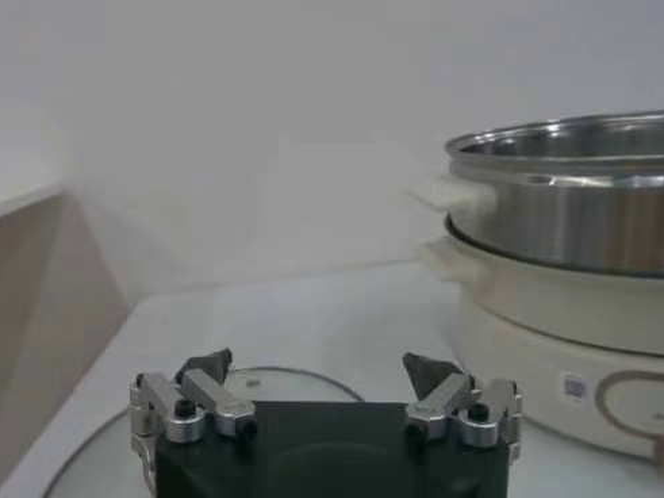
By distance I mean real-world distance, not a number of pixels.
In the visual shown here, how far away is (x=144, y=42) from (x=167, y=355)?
424 mm

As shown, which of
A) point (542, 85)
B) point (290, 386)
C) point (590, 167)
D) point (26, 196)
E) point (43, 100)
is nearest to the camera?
point (590, 167)

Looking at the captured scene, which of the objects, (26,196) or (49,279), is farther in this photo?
(49,279)

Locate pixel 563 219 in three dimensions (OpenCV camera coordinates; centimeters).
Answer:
(15.2, -1.9, 30.3)

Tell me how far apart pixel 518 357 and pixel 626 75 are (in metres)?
0.540

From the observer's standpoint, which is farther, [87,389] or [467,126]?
[467,126]

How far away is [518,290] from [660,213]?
10.3 cm

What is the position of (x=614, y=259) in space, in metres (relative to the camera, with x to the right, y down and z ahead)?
(0.178, 0.006, 0.291)

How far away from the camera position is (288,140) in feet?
2.160

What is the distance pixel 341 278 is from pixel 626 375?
427 mm

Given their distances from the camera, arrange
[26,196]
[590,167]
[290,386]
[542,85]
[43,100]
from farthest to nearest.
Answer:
[542,85]
[43,100]
[26,196]
[290,386]
[590,167]

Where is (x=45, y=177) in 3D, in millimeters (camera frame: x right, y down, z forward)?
(-436, -108, 644)

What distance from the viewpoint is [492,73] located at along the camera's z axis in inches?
25.82

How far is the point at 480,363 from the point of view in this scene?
40.7 centimetres

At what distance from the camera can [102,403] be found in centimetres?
46.0

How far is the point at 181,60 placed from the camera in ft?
1.995

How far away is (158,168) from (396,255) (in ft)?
1.301

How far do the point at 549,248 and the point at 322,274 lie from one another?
0.442 meters

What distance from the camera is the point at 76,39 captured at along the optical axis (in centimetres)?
58.7

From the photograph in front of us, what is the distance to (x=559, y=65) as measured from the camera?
0.662m

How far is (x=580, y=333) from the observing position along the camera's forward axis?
1.059 ft

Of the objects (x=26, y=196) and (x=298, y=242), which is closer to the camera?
(x=26, y=196)

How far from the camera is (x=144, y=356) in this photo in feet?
1.777
